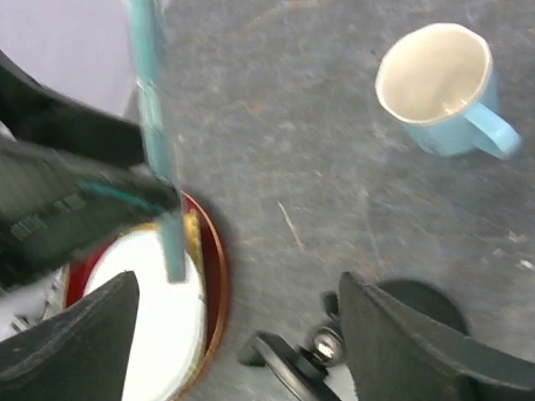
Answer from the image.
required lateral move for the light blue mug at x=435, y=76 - right
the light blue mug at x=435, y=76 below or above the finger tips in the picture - above
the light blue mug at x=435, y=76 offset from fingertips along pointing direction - 26.3 cm
